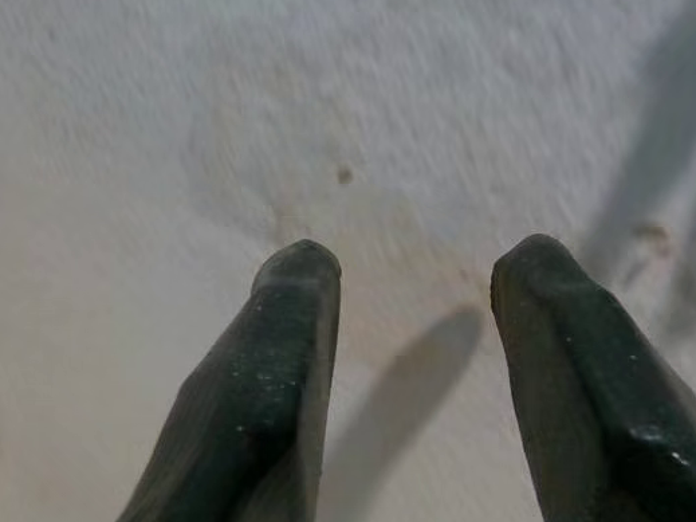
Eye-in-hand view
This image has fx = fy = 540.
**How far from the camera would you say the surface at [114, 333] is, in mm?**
191 mm.

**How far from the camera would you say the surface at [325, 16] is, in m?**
0.109 m.

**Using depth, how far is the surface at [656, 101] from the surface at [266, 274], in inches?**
2.9 in.

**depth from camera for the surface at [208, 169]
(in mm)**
143 mm.

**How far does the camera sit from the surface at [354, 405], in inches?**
6.3 in.

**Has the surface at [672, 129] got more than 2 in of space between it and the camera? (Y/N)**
Y.

